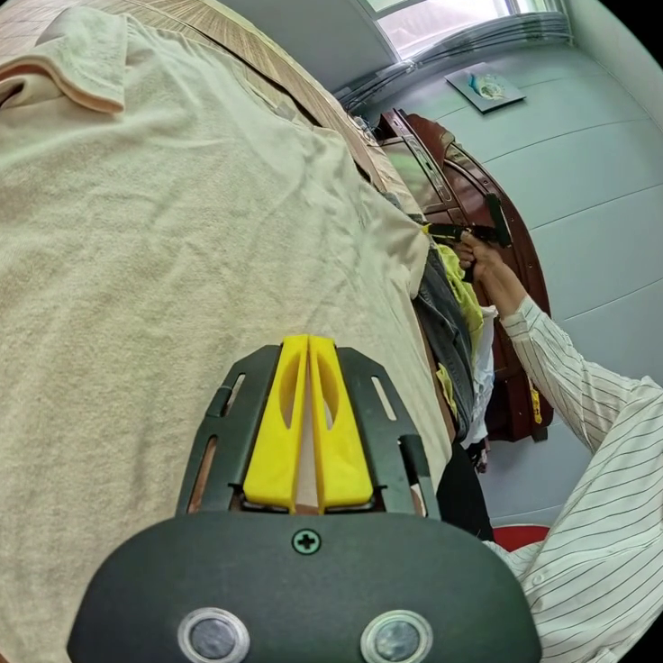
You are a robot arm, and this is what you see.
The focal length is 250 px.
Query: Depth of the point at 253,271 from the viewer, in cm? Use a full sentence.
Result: The camera sees the point at 253,271 at a depth of 18.0 cm.
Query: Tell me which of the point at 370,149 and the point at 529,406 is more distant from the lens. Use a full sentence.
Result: Checking the point at 370,149 against the point at 529,406, the farther from the camera turns out to be the point at 370,149.
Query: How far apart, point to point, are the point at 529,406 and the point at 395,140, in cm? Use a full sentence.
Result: The segment joining the point at 529,406 and the point at 395,140 has a length of 214.7 cm.
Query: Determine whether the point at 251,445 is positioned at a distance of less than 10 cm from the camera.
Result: Yep.
